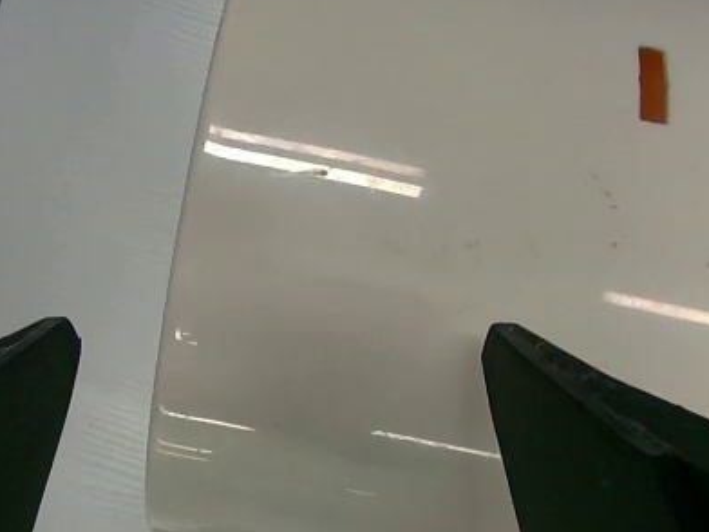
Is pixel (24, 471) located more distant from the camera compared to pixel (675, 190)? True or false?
False
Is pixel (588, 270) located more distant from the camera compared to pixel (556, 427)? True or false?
True
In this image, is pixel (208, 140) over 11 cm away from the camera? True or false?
True
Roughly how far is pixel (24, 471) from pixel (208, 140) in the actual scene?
7.8 cm
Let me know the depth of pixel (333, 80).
15.9 cm
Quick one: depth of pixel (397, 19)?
16.6 cm
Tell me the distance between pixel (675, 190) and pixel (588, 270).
2.8 cm
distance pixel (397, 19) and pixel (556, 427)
10.1 cm
